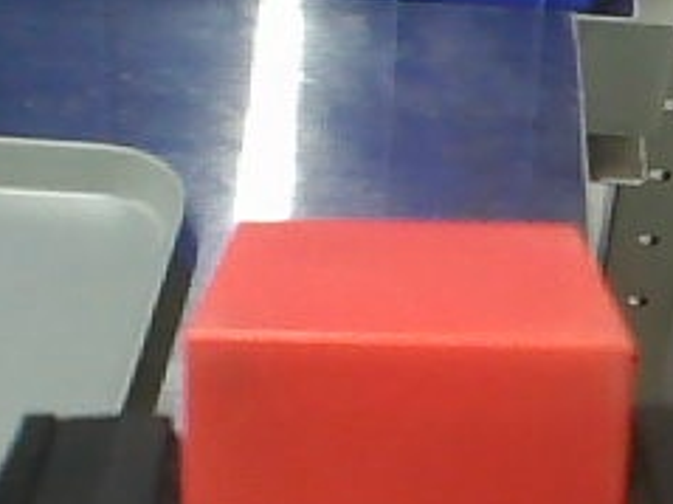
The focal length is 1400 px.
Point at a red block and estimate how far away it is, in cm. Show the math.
Position in the image: (412, 387)
Edges: (183, 474), (622, 486)
Span in pixels = sqrt((622 - 183)^2 + (486 - 474)^2) = 439 px
Actual span ≈ 3.2 cm
Depth = focal length * actual span / span in pixels = 1400 * 3.2 / 439 = 10.2 cm
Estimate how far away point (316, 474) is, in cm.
10.3
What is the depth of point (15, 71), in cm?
54.2
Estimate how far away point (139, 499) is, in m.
0.10
